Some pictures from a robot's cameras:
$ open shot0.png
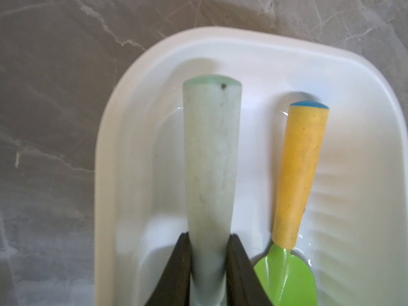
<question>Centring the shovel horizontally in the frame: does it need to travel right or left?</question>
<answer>left</answer>
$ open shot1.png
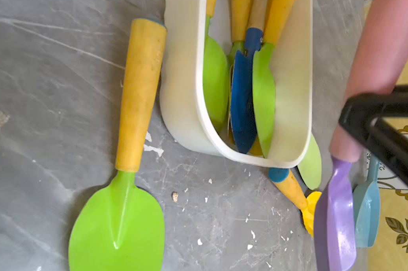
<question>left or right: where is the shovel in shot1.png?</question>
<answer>left</answer>
